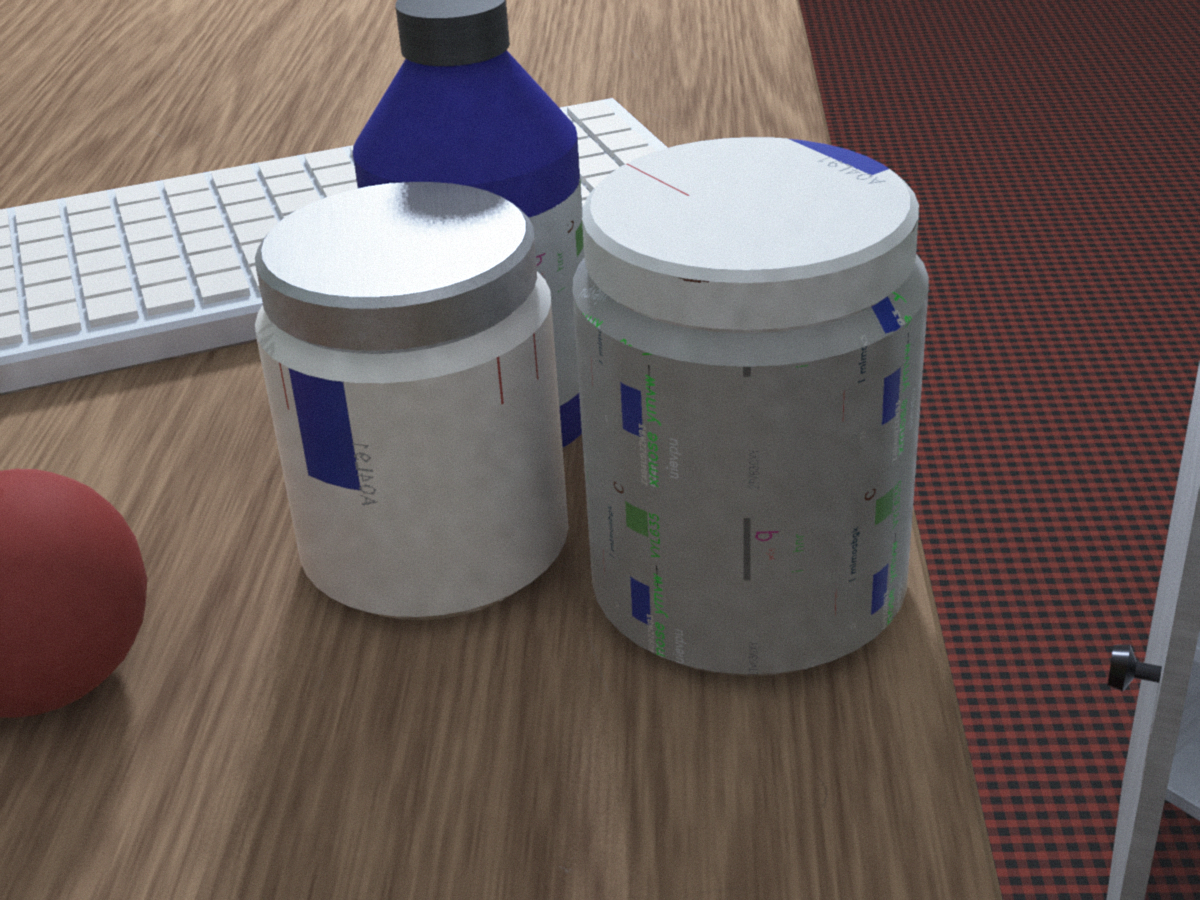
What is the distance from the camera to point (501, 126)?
1.380ft

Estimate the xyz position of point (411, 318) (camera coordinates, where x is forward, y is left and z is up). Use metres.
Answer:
(0.357, 0.043, 0.030)

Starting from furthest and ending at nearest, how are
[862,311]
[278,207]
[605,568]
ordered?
[278,207], [605,568], [862,311]

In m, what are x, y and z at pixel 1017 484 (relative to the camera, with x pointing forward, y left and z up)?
(1.773, -0.475, -0.039)

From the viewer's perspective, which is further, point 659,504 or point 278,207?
point 278,207

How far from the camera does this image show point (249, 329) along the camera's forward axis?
53.6 centimetres

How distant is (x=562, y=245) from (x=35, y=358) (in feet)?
0.629

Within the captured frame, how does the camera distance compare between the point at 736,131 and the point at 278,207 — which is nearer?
the point at 278,207

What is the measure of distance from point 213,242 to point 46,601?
24.3cm

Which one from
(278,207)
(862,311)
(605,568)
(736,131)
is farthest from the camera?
(736,131)

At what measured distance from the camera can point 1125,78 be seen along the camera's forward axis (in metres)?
2.815

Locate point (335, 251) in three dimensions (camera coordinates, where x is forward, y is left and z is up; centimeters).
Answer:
(37.6, 6.4, 4.8)

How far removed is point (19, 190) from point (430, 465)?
1.225ft

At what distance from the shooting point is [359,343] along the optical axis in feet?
1.181

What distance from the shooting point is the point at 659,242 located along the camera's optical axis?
335 mm

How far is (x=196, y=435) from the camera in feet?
1.611

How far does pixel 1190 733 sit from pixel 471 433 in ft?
3.903

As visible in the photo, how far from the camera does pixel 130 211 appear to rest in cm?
59.8

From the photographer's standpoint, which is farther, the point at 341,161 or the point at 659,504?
the point at 341,161

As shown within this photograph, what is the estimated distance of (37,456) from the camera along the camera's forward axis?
485 mm

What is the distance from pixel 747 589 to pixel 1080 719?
118.7 centimetres

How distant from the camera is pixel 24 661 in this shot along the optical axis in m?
0.356

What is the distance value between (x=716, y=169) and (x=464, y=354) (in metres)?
0.073
